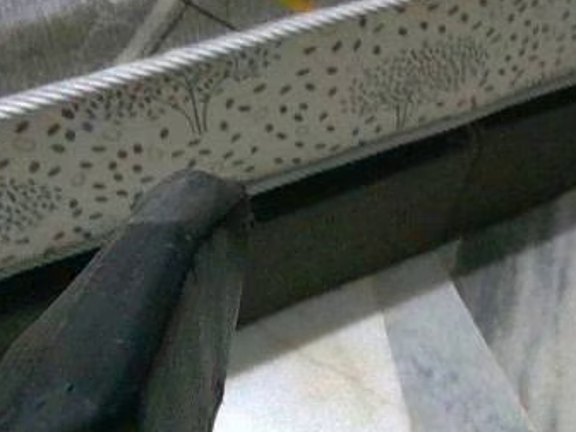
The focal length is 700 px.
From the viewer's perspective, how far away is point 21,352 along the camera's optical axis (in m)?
0.066

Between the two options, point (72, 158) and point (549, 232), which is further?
point (549, 232)

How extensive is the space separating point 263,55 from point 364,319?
13.82 inches

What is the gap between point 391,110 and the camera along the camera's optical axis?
45.5 cm

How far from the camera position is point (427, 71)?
17.09 inches

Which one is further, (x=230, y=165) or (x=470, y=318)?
(x=470, y=318)

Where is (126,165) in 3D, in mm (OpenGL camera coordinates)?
(-88, 29, -395)

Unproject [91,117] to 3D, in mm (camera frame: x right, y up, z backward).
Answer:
(-97, 50, -356)

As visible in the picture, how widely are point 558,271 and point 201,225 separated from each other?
673 mm

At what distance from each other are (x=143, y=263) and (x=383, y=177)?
0.449m

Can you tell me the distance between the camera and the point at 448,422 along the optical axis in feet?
2.001

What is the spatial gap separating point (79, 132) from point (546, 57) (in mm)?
321

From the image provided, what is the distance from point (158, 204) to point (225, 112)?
31.2cm

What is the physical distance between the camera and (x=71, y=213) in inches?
16.16

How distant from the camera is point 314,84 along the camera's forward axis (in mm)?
402

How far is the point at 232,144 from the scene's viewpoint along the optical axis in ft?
1.368

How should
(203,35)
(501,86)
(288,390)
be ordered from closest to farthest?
(203,35), (501,86), (288,390)

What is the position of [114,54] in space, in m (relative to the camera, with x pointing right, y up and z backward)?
(-0.083, 0.078, -0.337)

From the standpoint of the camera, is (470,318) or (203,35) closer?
(203,35)

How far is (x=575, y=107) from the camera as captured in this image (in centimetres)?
55.5

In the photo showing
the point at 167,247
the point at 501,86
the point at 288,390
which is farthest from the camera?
the point at 288,390

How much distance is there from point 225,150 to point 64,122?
0.321 feet

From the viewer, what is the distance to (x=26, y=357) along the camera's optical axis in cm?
6.5
